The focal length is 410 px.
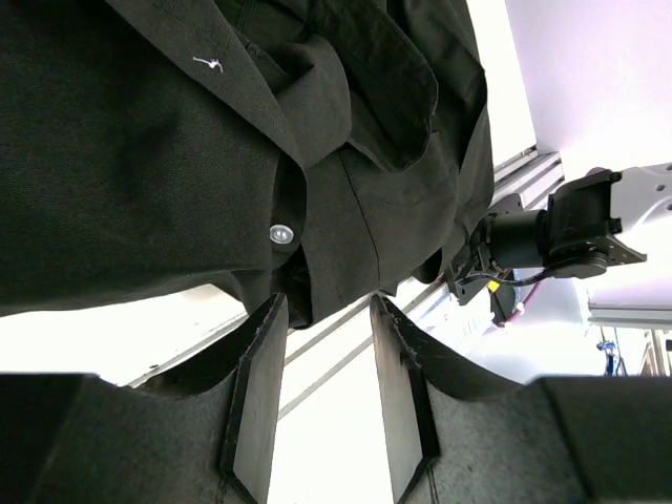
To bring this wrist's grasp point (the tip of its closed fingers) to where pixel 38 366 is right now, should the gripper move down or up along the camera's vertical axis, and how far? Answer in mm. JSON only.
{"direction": "down", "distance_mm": 32}

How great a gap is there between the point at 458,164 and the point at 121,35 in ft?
0.803

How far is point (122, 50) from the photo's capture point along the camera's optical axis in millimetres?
137

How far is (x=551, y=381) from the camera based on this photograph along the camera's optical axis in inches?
1.46

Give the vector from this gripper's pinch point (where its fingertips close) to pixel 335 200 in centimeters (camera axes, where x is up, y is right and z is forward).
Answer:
(5.3, 0.1, 9.9)

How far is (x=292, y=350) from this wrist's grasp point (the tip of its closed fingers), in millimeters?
143

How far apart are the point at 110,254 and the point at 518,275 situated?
0.494 m

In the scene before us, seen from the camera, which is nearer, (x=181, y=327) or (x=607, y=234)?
(x=181, y=327)

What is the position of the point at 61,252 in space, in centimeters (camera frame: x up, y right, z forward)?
(0.1, -8.2, 12.0)

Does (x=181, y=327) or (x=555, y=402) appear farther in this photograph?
(x=181, y=327)

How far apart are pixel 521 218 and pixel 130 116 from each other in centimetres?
39.2

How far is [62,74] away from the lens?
131 mm

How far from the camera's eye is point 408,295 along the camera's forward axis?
0.374m

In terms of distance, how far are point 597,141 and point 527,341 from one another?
340 mm

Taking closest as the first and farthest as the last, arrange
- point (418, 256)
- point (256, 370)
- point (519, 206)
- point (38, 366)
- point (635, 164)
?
point (256, 370)
point (38, 366)
point (418, 256)
point (519, 206)
point (635, 164)

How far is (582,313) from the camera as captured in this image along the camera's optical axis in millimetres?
694

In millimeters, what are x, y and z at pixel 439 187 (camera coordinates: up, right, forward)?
(50, 75, 300)

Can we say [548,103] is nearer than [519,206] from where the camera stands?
No

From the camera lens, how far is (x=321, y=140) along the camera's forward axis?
20.0 cm

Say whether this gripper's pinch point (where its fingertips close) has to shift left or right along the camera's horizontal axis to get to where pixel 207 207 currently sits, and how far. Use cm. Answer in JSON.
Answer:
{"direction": "left", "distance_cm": 4.3}

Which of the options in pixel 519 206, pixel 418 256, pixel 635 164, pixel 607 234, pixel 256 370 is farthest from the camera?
pixel 635 164

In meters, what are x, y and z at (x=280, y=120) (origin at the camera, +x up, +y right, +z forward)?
(0.052, -0.022, 0.155)

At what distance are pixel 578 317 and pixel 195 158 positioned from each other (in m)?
0.718

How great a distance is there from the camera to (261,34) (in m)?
0.265

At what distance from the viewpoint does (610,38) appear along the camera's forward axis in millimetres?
568

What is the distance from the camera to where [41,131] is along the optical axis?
0.121 meters

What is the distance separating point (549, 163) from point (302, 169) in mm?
608
